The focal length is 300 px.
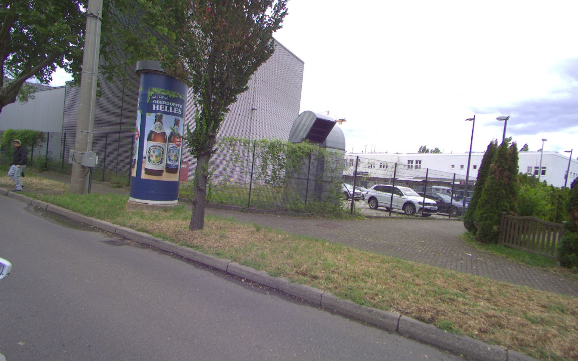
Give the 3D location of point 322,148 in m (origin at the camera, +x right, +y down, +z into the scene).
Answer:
(1.30, -1.58, 12.02)

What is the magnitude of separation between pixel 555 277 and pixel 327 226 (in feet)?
19.5

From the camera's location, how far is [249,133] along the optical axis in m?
23.5

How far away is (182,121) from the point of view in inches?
357

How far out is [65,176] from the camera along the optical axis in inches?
713

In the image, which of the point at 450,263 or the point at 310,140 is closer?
the point at 450,263

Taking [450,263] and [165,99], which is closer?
[450,263]

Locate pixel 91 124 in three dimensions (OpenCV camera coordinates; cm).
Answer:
(-709, -219, 1061)

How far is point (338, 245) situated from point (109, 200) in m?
7.61

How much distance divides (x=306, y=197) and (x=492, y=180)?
640cm

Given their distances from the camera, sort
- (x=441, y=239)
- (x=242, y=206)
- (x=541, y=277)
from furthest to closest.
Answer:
(x=242, y=206) → (x=441, y=239) → (x=541, y=277)

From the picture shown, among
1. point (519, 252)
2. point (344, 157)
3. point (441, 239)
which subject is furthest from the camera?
point (344, 157)

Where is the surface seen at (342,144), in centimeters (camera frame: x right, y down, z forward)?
(250, -202, 1416)

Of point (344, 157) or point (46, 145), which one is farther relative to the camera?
point (46, 145)

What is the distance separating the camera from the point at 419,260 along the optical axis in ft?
22.4

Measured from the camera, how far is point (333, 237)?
847cm

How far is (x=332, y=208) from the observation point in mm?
12865

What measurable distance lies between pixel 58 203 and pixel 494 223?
13.3 meters

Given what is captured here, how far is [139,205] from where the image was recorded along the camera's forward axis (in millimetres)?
8517

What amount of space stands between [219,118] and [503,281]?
21.3ft

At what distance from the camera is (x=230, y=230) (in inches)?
283

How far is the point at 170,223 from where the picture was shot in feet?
23.0

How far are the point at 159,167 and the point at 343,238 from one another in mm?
5638
